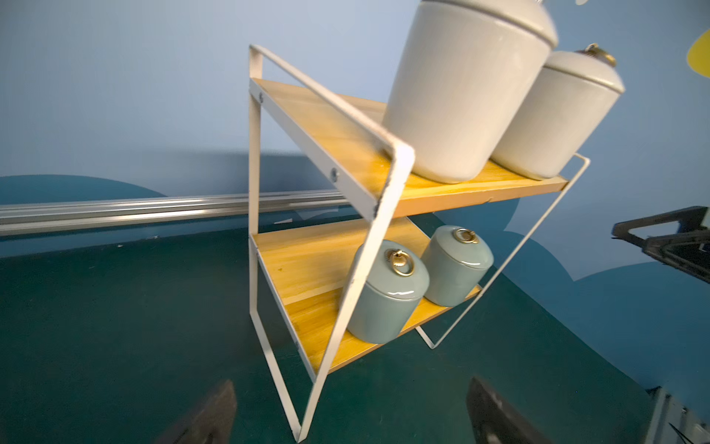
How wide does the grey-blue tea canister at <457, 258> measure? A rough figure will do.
95 millimetres
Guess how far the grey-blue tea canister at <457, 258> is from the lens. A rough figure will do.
277 millimetres
